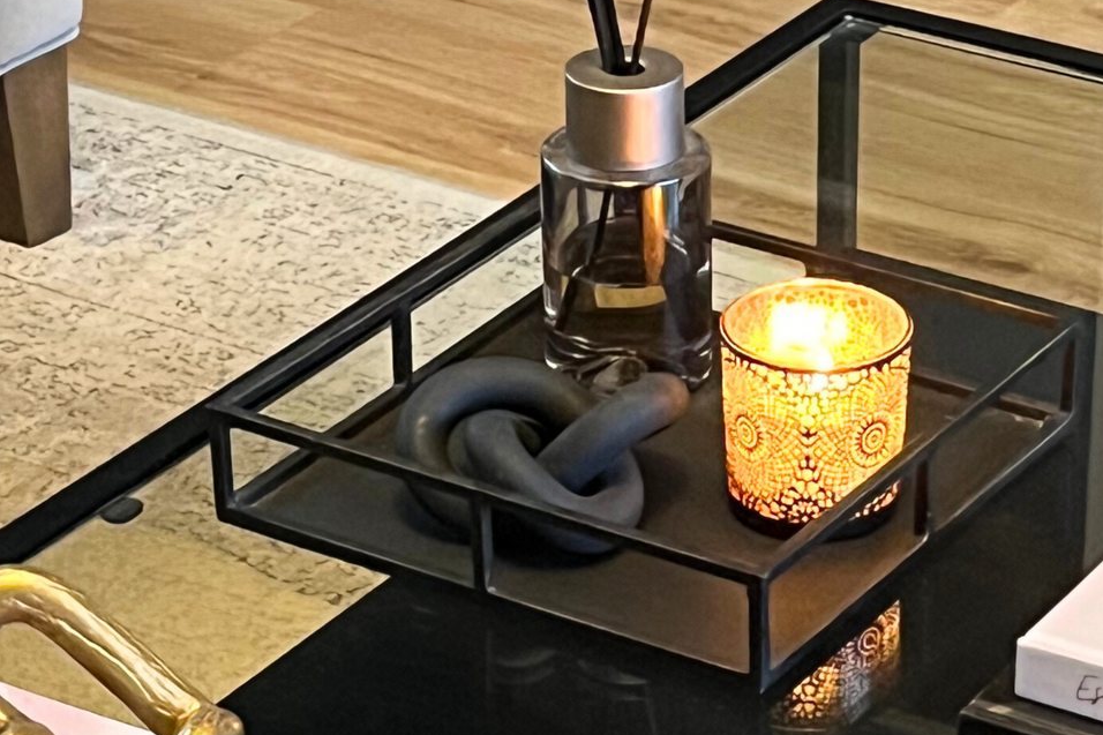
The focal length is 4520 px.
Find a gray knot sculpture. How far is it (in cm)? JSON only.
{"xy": [537, 442], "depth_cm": 190.4}
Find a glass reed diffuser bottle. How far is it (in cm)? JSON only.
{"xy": [627, 227], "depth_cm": 193.8}
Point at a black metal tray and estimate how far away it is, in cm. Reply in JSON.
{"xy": [689, 518], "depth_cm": 189.1}
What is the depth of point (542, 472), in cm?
185.9
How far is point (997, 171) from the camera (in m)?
2.220
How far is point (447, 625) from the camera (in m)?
1.864
